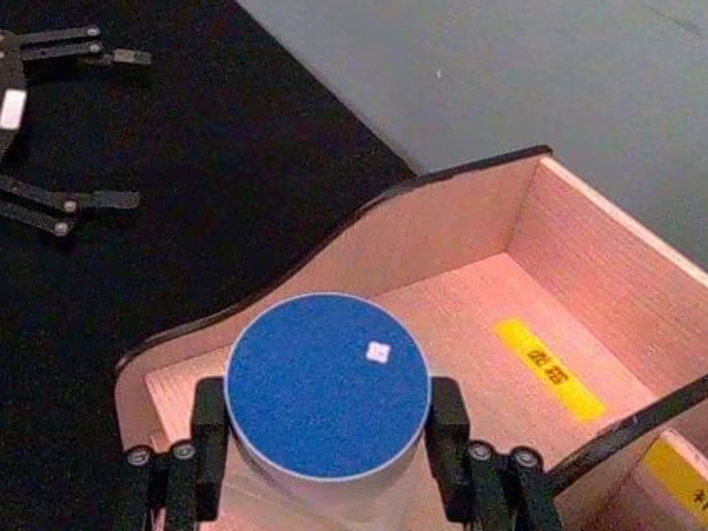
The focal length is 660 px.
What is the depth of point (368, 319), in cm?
15.8
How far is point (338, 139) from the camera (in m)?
0.528
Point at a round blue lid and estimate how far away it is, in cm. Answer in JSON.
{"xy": [328, 379], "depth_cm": 15.0}
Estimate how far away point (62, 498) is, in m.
0.282
